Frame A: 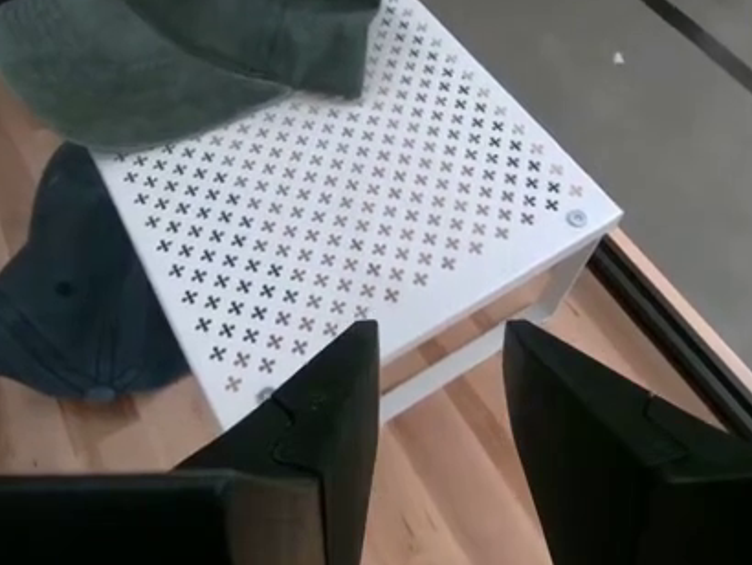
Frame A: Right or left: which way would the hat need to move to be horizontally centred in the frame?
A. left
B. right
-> B. right
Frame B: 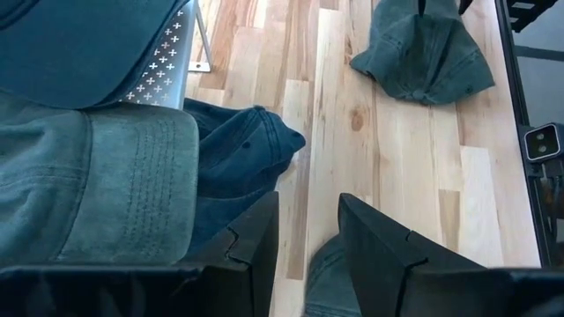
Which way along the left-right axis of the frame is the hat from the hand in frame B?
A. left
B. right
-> B. right
